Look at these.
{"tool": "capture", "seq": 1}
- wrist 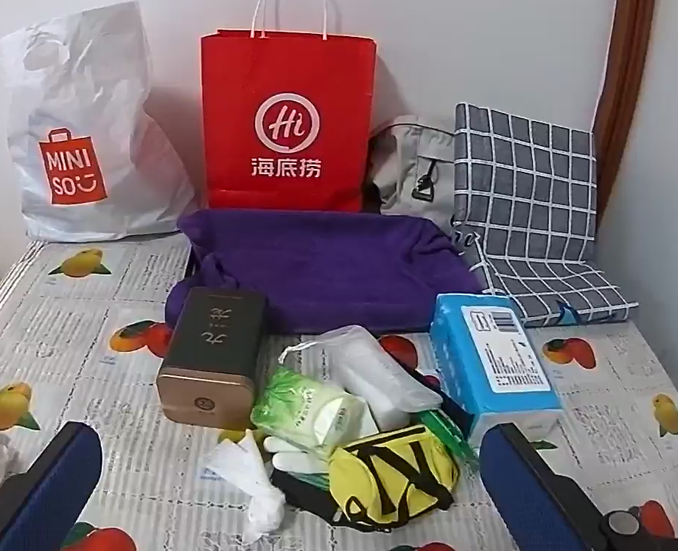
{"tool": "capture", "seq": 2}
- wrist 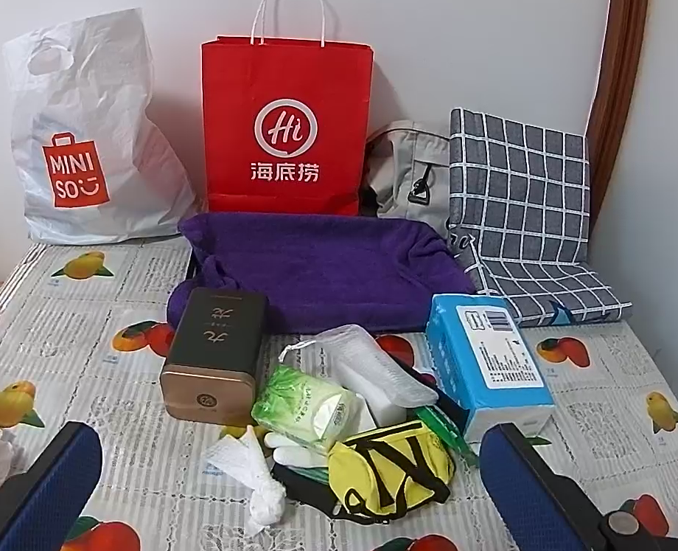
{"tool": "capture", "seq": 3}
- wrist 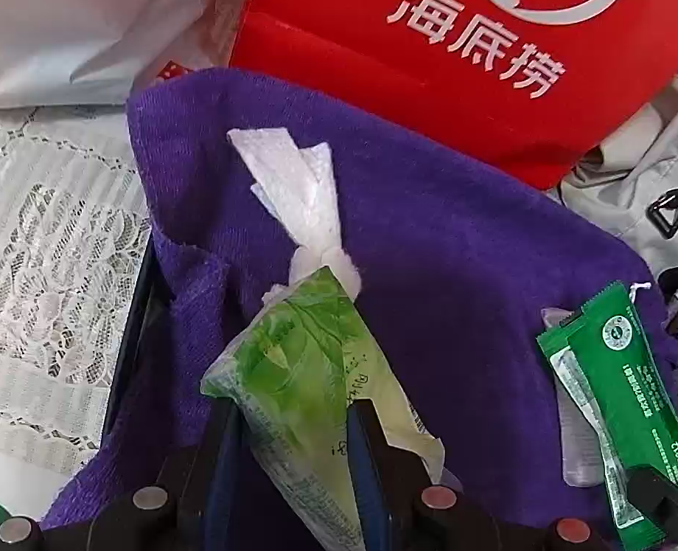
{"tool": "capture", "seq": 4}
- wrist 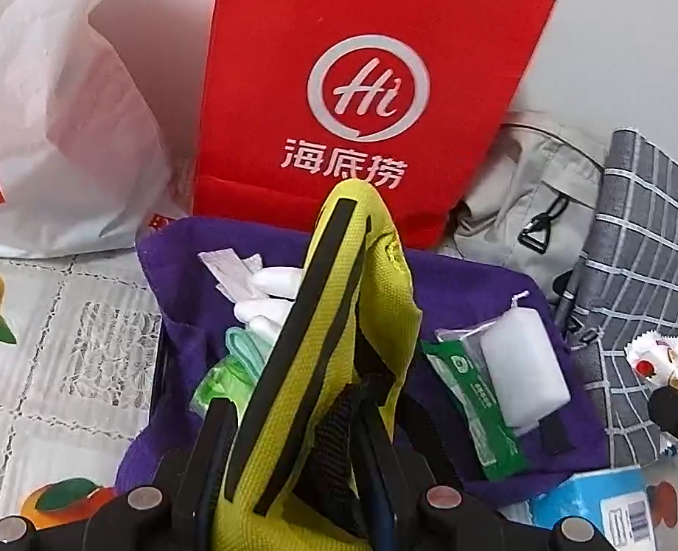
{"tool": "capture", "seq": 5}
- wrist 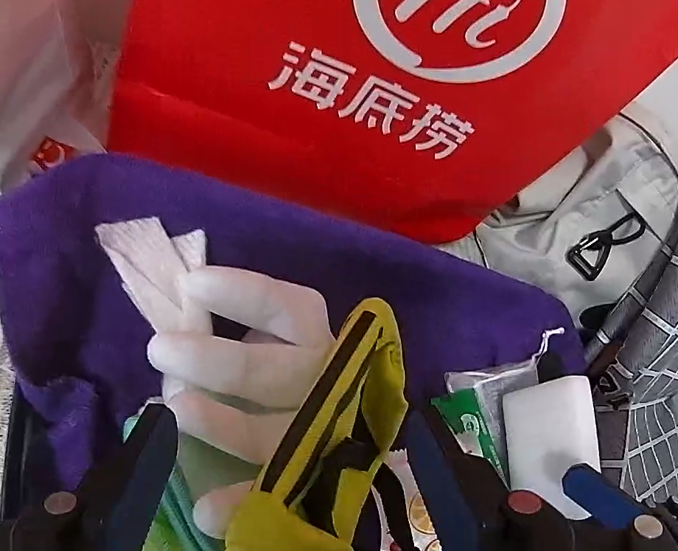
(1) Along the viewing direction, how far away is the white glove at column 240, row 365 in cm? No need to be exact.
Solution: 16
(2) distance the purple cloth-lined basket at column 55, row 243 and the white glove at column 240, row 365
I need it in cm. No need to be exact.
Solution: 8
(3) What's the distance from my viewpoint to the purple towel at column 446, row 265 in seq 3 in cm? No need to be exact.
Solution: 24
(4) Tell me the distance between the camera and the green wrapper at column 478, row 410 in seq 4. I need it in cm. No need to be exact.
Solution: 32
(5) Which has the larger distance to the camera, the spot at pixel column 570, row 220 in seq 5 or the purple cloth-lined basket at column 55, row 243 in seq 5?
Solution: spot at pixel column 570, row 220 in seq 5
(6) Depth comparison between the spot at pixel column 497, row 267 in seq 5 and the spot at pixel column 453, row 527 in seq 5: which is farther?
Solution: spot at pixel column 497, row 267 in seq 5
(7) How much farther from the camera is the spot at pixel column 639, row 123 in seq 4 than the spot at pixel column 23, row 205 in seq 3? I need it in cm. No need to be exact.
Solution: 32
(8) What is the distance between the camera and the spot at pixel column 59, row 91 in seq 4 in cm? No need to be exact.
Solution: 20
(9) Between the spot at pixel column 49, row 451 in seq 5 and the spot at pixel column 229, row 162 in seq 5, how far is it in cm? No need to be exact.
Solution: 16
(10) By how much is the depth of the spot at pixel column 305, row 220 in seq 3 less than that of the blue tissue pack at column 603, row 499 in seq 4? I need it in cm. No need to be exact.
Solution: 6
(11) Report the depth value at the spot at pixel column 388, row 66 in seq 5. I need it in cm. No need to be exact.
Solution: 17
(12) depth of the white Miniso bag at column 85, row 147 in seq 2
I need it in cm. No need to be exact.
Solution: 48
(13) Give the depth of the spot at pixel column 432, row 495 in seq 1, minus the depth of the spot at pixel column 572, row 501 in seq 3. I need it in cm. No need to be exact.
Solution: 11
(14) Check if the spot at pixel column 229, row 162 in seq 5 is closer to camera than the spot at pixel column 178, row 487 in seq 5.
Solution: no
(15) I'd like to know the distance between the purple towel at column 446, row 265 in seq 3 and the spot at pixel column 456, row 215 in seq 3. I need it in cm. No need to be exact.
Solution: 3
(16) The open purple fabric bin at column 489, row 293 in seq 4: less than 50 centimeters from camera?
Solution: yes
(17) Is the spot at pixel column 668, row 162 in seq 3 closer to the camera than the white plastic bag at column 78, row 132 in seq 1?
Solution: yes
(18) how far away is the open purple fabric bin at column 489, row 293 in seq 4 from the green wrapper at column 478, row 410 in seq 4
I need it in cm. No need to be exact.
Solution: 13
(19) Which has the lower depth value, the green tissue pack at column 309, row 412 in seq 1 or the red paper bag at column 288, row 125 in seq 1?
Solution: green tissue pack
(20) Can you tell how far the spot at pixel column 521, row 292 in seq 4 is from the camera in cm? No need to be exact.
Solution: 41
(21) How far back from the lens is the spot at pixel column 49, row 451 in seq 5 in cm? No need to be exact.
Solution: 12
